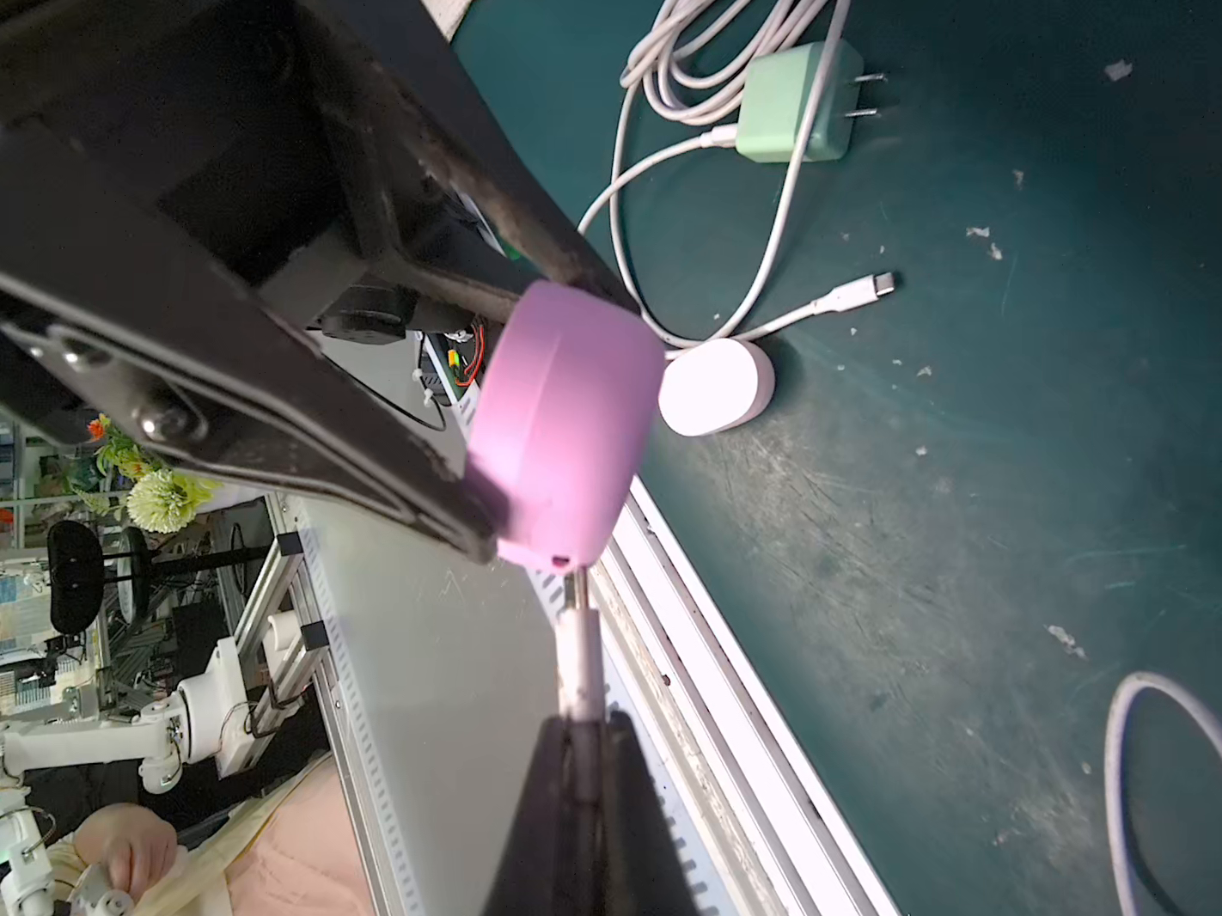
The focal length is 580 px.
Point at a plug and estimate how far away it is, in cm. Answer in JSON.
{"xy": [783, 74], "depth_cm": 25.9}
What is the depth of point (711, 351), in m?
0.291
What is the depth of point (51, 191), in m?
0.072
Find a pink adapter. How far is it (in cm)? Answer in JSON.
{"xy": [577, 367], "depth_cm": 8.4}
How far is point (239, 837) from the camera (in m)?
0.806
